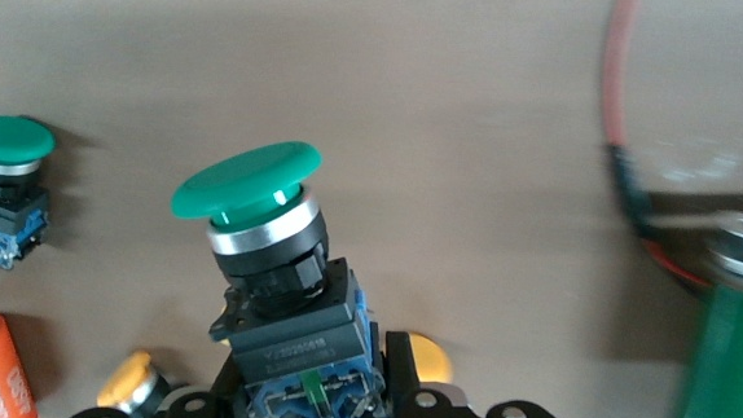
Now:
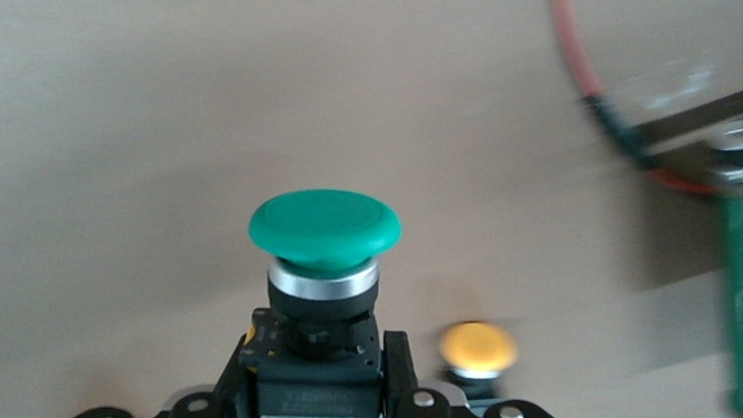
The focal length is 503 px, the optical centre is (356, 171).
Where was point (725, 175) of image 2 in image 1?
[724, 259]
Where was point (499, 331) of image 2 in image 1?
[443, 353]
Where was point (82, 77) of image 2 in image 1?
out of view
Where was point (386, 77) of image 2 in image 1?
[420, 55]
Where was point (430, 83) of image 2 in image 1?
[461, 77]
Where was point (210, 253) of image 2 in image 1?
[184, 174]
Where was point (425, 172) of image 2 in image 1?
[425, 166]
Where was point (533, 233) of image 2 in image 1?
[511, 265]
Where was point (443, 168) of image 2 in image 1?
[444, 168]
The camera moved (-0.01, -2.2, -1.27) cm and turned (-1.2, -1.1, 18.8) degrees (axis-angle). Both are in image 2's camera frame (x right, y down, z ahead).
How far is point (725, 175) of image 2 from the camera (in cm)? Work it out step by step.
Same point in image 1: (724, 259)
Lens distortion: small
With the camera's turn undone = (724, 259) rotated by (1.2, 1.1, -18.8) degrees = (746, 123)
Parallax in y = 123 - 175 = -52 px
Pixels from centre = 123 - 171 = -48 px
Depth = (focal length * move down - pixels from centre * move ahead) / parallax = (503 * (-2.2) - (-48) * (-1.27)) / (-52) = (-1106.6 - 60.96) / (-52) = -1167.56 / (-52) = 22.5 cm
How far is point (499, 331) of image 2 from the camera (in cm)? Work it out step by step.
Same point in image 1: (443, 353)
Lens distortion: small
With the camera's turn undone = (443, 353) rotated by (1.2, 1.1, -18.8) degrees = (504, 303)
Parallax in y = 303 - 331 = -28 px
Pixels from centre = 303 - 171 = 132 px
Depth = (focal length * move down - pixels from centre * move ahead) / parallax = (503 * (-2.2) - 132 * (-1.27)) / (-28) = (-1106.6 - (-167.64)) / (-28) = -938.96 / (-28) = 33.5 cm
